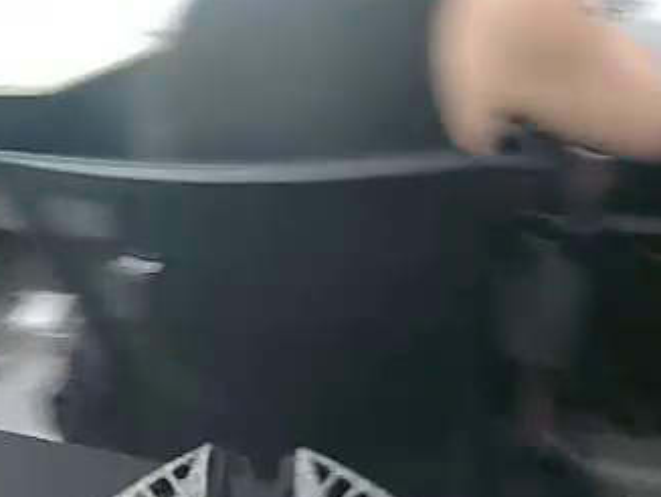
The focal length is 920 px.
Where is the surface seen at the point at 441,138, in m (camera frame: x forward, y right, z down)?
(0.764, 0.091, -0.090)

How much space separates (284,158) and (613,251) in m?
1.004

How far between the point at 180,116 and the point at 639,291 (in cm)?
108.4

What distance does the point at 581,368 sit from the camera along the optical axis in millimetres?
1715

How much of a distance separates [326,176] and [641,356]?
116.1 centimetres

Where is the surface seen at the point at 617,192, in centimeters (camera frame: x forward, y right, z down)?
(182.4, 56.0, -10.7)

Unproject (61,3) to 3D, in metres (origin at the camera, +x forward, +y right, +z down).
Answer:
(2.782, -0.807, -0.735)

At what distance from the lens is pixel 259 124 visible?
0.780 m

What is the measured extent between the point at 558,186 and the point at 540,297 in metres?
0.263

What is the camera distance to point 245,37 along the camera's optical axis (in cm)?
78.2

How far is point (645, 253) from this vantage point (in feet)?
5.310

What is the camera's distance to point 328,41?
75.8 cm

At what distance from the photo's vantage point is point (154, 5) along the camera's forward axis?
2657 millimetres

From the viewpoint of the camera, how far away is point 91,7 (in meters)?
2.742

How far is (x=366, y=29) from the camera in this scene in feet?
2.468

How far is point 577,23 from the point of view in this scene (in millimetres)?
724
